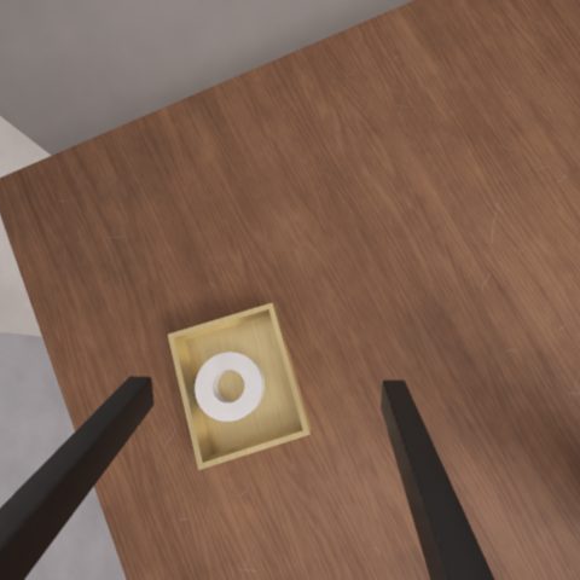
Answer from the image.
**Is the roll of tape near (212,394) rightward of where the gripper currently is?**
no

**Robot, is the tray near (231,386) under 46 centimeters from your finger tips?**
yes

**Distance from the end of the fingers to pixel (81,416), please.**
33.4 centimeters

